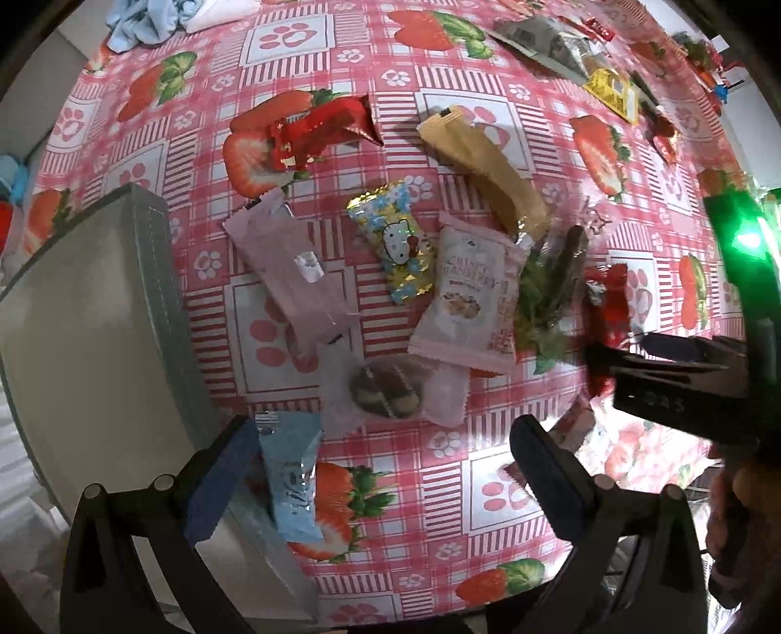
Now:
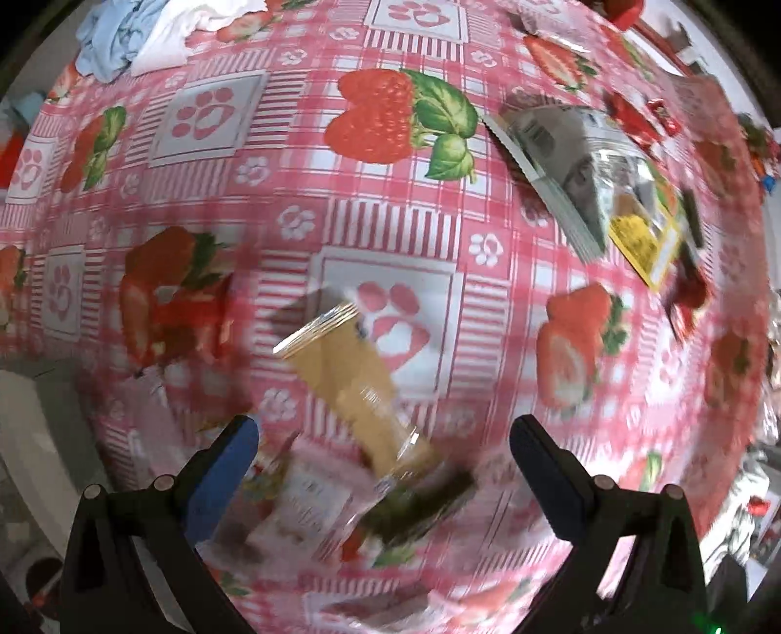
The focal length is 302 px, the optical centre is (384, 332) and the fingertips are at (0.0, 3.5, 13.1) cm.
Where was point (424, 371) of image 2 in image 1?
[516, 156]
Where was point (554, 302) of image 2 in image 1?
[573, 122]
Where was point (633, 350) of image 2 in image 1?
[639, 162]
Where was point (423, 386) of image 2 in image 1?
[519, 165]
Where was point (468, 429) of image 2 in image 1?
[560, 199]
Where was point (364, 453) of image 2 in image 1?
[499, 219]
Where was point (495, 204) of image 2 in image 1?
[514, 70]
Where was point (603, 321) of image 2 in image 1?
[609, 139]
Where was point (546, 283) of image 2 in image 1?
[563, 111]
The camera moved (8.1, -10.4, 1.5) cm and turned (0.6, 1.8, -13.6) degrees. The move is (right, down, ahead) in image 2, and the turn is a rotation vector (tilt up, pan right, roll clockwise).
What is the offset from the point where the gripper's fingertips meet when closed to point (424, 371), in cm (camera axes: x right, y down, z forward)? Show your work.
In image 1: (516, 156)
Lens distortion: too large to triangulate
Depth by eye ≈ 13.8 cm
Right of the camera = (x - centre x) · depth / focal length = (424 - 384) · 13.8 / 302 = 1.8 cm
Down from the camera = (y - centre y) · depth / focal length = (371 - 332) · 13.8 / 302 = 1.8 cm
From the fingertips = (right, down, depth) - fingertips = (1.8, 1.8, 13.8) - (0.0, 3.5, 13.1) = (1.8, -1.7, 0.7) cm
Between the fingers? maybe
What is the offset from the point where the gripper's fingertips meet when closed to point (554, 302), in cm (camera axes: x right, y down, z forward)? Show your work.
In image 1: (573, 122)
Lens distortion: too large to triangulate
Depth by eye ≈ 14.4 cm
Right of the camera ≈ 9.2 cm
Down from the camera ≈ -1.6 cm
From the fingertips = (right, down, depth) - fingertips = (9.2, -1.6, 14.4) - (0.0, 3.5, 13.1) = (9.2, -5.1, 1.3) cm
Between the fingers? no
